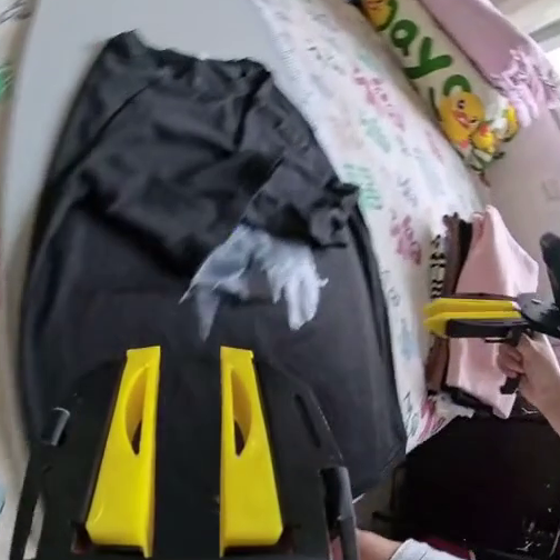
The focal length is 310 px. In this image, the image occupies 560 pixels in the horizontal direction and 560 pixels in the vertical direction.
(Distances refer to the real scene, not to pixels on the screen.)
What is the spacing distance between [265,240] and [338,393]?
0.21 meters

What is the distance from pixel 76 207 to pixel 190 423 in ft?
0.77

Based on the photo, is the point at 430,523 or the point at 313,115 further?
the point at 430,523

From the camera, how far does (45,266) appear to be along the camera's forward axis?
217 mm

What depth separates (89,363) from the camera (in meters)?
0.22

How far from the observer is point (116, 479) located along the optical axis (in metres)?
0.06

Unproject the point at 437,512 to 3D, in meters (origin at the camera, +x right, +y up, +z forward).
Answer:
(0.715, -0.864, 0.983)

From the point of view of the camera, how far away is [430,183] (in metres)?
0.82

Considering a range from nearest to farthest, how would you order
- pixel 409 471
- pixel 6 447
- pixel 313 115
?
pixel 6 447 < pixel 313 115 < pixel 409 471

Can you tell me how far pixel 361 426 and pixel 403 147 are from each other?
2.235 ft

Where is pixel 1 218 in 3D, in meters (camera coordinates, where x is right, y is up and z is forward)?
(-0.253, 0.074, 0.215)

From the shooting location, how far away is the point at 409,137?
829 millimetres

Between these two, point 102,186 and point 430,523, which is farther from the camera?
point 430,523

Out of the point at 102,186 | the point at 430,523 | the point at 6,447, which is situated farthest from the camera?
the point at 430,523

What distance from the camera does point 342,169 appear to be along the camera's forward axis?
1.806 feet

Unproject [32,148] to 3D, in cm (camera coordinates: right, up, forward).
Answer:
(-23.3, 15.0, 23.8)

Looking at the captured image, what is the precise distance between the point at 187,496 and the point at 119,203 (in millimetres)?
294

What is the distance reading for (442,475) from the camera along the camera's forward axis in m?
1.05

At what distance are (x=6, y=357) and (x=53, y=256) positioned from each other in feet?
0.33

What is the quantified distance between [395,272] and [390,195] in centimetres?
17.2

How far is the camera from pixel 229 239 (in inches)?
13.41

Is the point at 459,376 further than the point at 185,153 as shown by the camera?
Yes

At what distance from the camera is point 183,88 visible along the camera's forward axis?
0.37 meters
